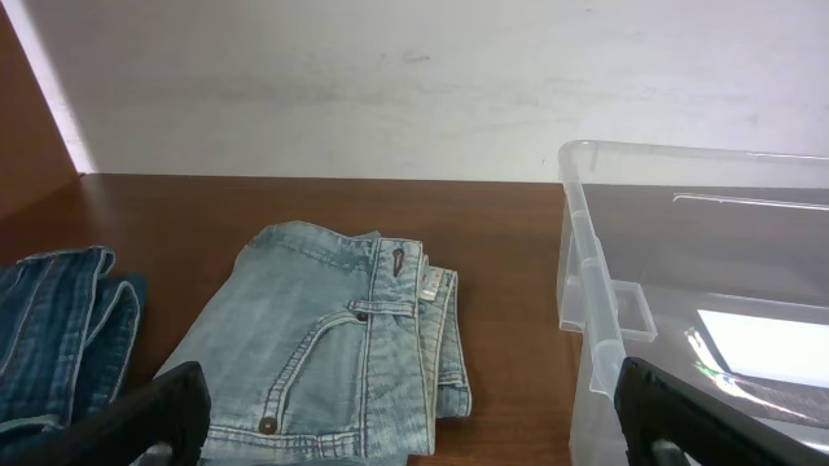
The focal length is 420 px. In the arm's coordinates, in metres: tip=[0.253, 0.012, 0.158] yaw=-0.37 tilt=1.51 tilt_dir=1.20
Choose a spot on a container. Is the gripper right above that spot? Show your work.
Container: at (694, 256)
Spot straight below the gripper: below the picture
Gap right in the picture ~ 0.255 m
Gap up in the picture ~ 0.257 m
Picture right, in the arm's axes = (cos(yaw), sin(yaw)) = (cos(-0.37), sin(-0.37)) = (0.932, -0.362)
Picture up, in the arm's axes = (-sin(yaw), cos(yaw)) = (0.362, 0.932)
Move = gap right * picture right + gap up * picture up = 0.255 * (0.932, -0.362) + 0.257 * (0.362, 0.932) = (0.331, 0.147) m
New position = tip + move = (0.253, 0.012) + (0.331, 0.147) = (0.584, 0.159) m
Length of the move = sqrt(0.331**2 + 0.147**2) = 0.362 m
Lined up (within 0.02 m)? 0.362 >= 0.02, so no
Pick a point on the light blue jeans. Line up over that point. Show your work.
Light blue jeans: at (327, 351)
Spot straight below the gripper: below the picture
Gap right in the picture ~ -0.061 m
Gap up in the picture ~ 0.145 m
Picture right, in the arm's axes = (cos(yaw), sin(yaw)) = (cos(-0.37), sin(-0.37)) = (0.932, -0.362)
Picture up, in the arm's axes = (-sin(yaw), cos(yaw)) = (0.362, 0.932)
Move = gap right * picture right + gap up * picture up = -0.061 * (0.932, -0.362) + 0.145 * (0.362, 0.932) = (-0.004, 0.157) m
New position = tip + move = (0.253, 0.012) + (-0.004, 0.157) = (0.249, 0.169) m
Length of the move = sqrt((-0.004)**2 + 0.157**2) = 0.157 m
Lined up to begin with (within 0.02 m)? 0.157 >= 0.02, so no
